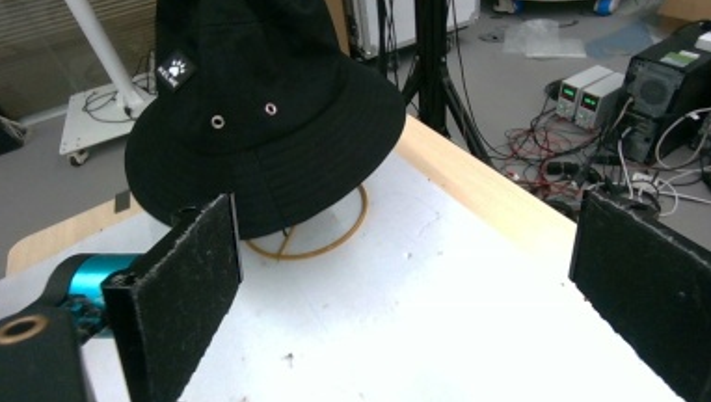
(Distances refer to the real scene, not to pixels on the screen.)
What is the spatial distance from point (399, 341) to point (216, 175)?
0.210 meters

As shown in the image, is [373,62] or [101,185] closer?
[101,185]

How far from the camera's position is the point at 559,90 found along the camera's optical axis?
1.785 m

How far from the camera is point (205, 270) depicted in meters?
0.083

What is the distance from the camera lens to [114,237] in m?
0.517

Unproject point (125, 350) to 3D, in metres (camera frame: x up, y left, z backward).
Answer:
(-0.023, 0.036, -0.064)

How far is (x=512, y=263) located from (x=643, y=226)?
348 mm

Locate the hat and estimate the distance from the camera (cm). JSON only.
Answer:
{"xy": [257, 114], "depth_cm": 29.4}

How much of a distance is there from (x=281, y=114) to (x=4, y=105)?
8.710ft

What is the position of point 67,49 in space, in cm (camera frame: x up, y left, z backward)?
(82.6, 156.2, -220.1)

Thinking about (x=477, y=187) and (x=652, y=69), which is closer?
(x=477, y=187)

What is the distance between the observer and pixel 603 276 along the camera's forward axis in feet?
0.285

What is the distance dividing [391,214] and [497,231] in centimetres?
12.1

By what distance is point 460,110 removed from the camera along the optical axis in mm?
1425

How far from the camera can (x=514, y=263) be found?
402 millimetres

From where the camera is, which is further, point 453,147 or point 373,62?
point 373,62

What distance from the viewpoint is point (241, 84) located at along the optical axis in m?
0.285

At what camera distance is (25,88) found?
7.205ft
